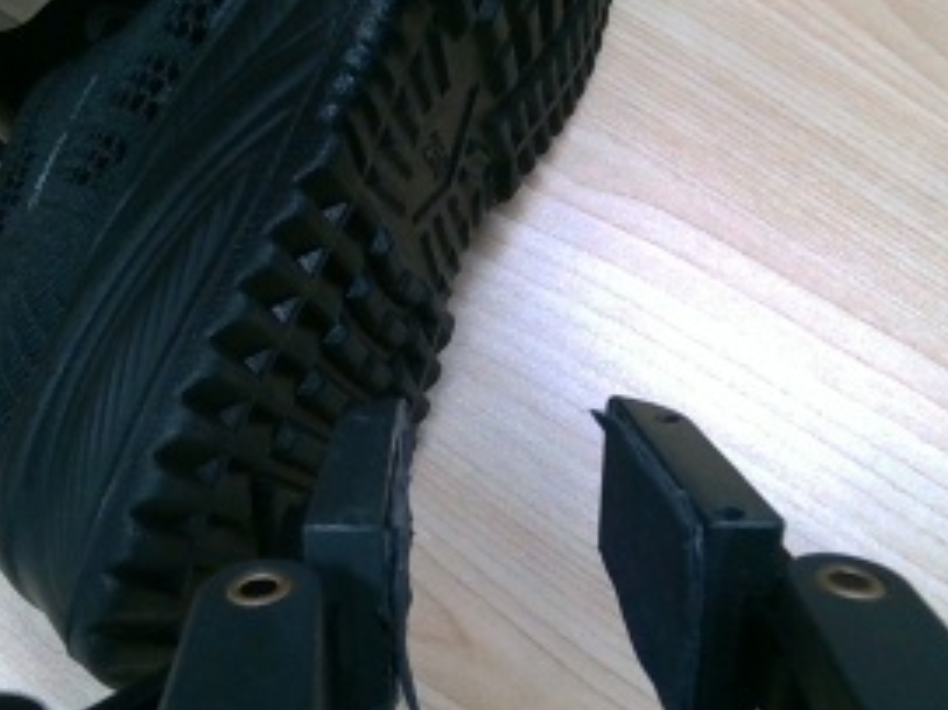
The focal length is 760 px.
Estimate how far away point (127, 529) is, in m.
0.11
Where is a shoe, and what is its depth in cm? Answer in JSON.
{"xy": [183, 292], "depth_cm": 11.6}
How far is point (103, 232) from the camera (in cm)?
12.8
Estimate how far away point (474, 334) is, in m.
0.20
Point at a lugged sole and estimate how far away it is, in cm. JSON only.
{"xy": [313, 337], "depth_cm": 13.3}
